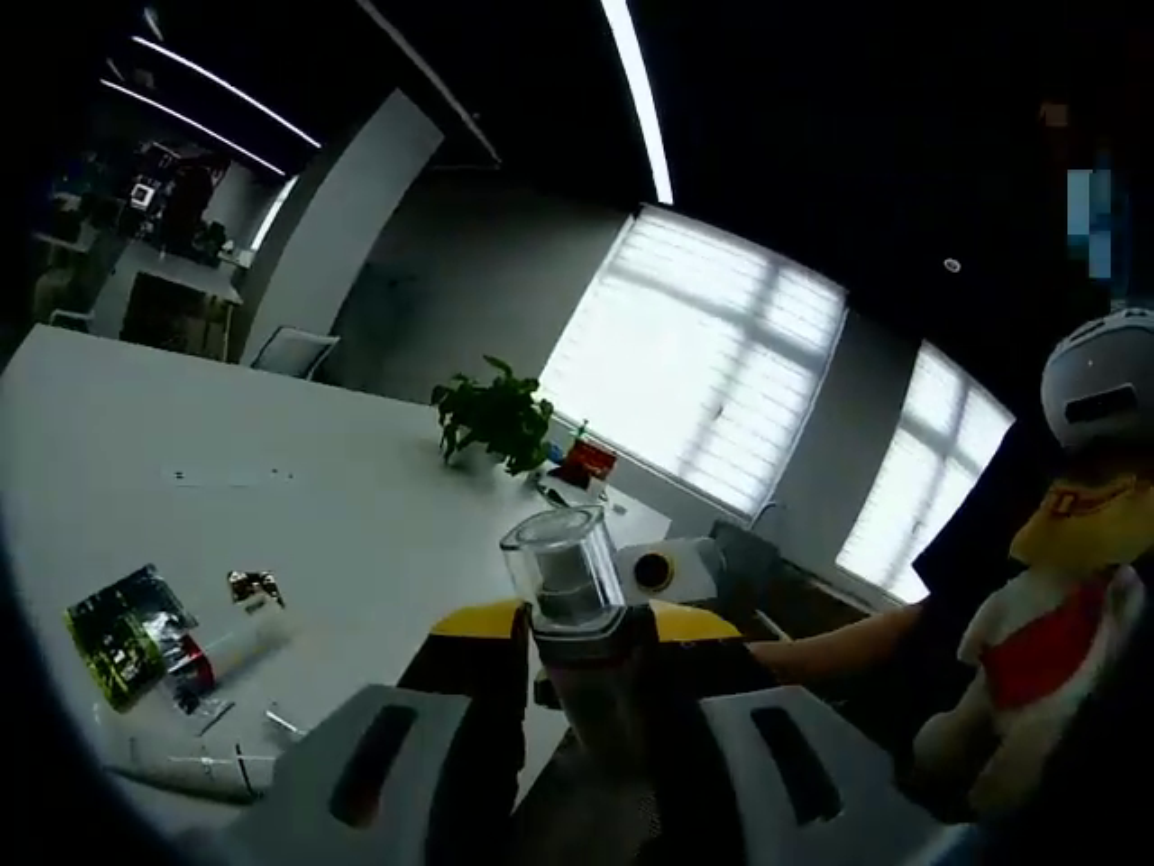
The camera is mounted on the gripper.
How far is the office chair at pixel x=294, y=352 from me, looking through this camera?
Close to 102.7 cm.
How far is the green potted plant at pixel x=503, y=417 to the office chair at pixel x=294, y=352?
Estimated: 82.5 cm.
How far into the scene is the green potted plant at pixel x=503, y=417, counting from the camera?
The green potted plant at pixel x=503, y=417 sits about 103.8 cm away.
